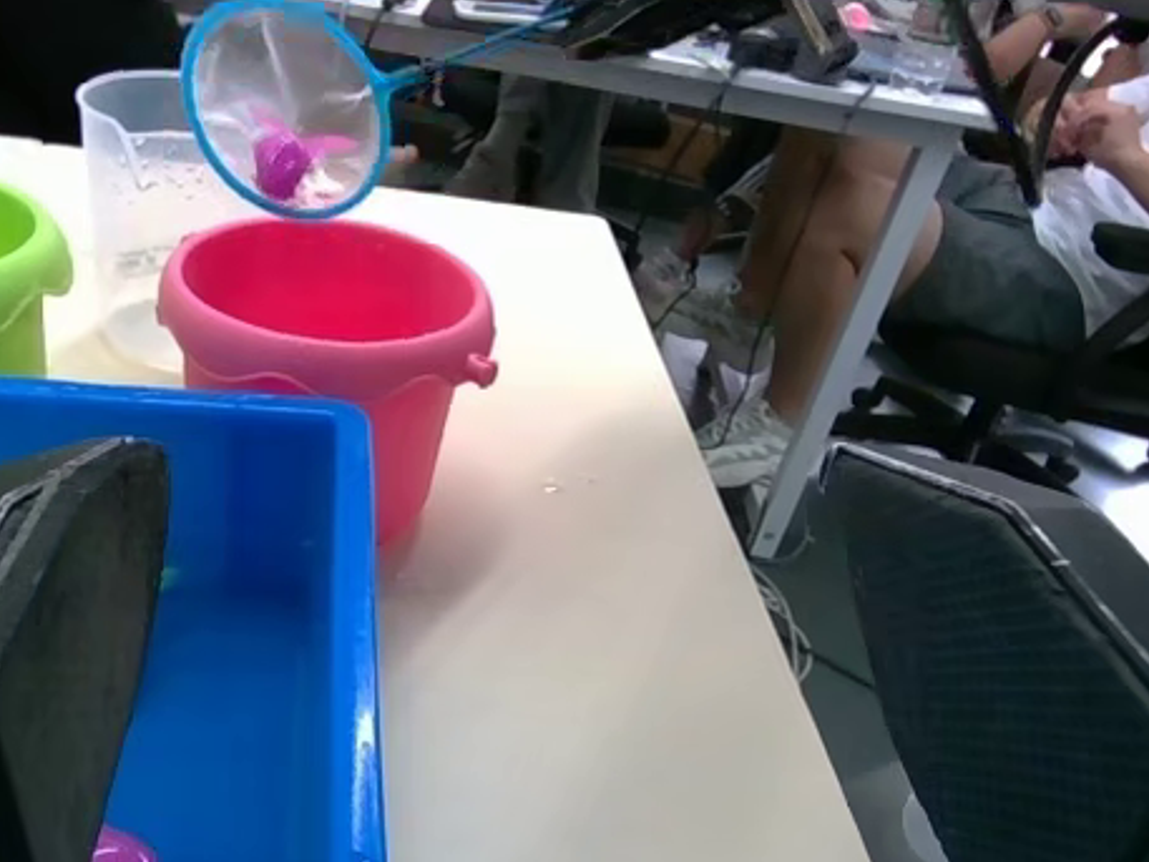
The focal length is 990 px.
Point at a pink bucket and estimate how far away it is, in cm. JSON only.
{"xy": [358, 312], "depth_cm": 39.3}
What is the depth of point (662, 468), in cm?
45.4
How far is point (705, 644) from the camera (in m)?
0.355
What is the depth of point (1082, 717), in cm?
6.3
